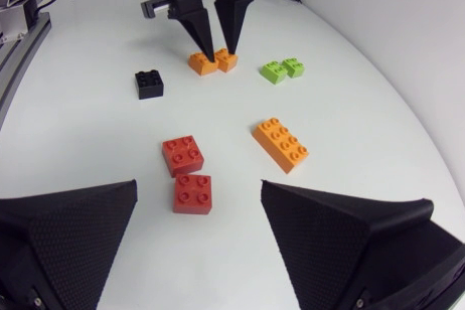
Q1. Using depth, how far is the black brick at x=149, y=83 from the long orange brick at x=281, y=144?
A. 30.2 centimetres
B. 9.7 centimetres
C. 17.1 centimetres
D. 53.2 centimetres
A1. C

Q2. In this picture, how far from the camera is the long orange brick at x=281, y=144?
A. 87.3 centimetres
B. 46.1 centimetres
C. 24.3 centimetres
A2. C

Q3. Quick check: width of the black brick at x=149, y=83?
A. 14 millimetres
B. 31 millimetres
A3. B

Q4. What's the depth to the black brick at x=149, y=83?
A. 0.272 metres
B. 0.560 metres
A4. A

